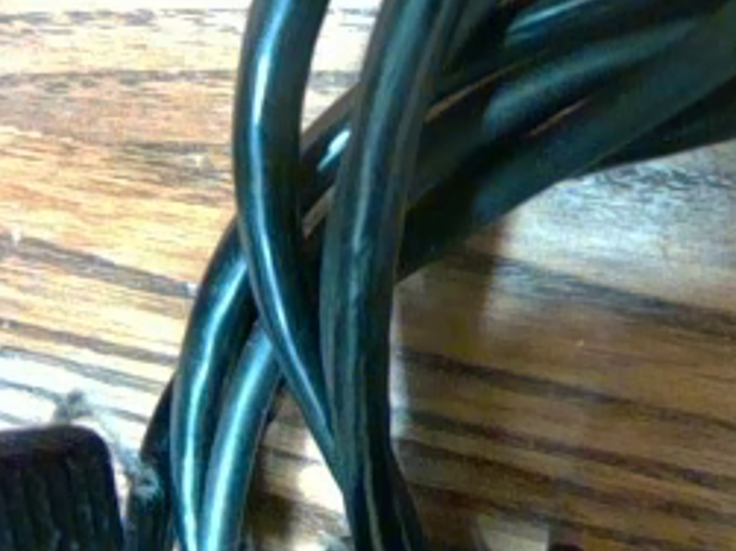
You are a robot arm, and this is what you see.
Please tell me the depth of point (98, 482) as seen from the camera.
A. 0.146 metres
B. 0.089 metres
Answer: B.
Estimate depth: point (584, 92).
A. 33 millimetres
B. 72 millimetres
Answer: B.
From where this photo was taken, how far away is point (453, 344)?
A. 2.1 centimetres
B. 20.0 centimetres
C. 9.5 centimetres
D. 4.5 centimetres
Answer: C.
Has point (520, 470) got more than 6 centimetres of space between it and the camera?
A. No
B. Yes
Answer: B.
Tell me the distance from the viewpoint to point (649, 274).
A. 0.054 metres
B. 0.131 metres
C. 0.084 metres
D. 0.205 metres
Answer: C.
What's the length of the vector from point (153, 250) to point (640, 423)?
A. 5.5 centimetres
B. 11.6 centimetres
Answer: A.
